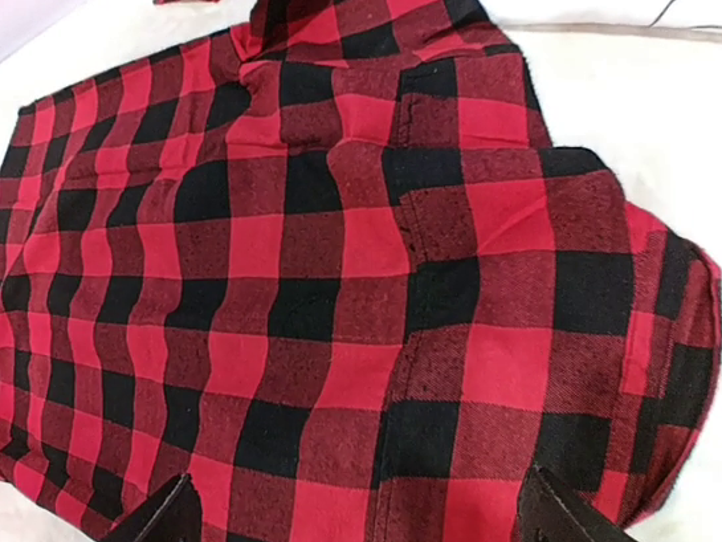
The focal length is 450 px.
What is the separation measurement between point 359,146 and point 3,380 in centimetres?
44.3

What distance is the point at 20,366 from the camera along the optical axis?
358mm

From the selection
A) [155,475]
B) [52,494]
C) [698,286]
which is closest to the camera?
[698,286]

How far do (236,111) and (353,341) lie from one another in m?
0.183

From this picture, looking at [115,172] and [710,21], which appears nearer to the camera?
[710,21]

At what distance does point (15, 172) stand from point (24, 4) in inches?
11.35

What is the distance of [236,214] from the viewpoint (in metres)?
0.283

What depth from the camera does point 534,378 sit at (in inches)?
7.70

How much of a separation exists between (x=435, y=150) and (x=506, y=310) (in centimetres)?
8.8

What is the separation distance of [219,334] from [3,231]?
335 millimetres

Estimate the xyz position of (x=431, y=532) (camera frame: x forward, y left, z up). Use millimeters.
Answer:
(196, -35, -129)

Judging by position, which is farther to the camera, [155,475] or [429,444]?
[155,475]

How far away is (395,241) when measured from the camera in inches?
9.43

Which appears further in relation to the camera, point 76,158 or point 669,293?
point 76,158

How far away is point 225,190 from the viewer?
11.20 inches

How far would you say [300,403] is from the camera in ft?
0.785

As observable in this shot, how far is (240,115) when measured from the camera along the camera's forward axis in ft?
0.976

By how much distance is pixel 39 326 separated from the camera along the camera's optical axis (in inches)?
13.68

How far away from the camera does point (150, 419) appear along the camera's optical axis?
0.285m

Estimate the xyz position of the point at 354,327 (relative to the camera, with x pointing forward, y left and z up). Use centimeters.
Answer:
(24.5, 0.4, -3.1)

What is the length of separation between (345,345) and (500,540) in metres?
0.132

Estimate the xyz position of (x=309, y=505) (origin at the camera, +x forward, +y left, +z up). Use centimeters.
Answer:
(21.2, 2.6, -12.2)

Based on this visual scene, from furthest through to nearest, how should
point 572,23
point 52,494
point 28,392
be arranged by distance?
1. point 28,392
2. point 52,494
3. point 572,23
